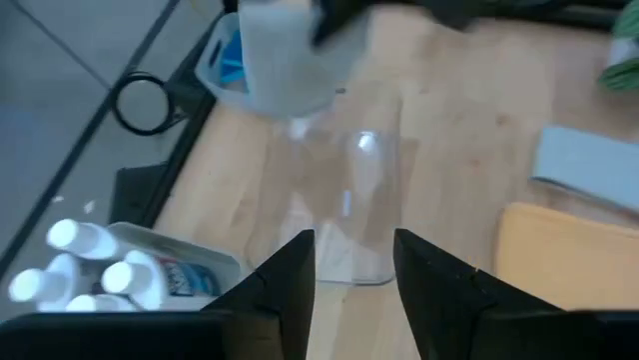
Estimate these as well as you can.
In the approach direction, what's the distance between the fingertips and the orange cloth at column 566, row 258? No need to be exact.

Still 241 mm.

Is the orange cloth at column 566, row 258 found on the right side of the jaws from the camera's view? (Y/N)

Y

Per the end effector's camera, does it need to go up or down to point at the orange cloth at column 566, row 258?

Should be down.

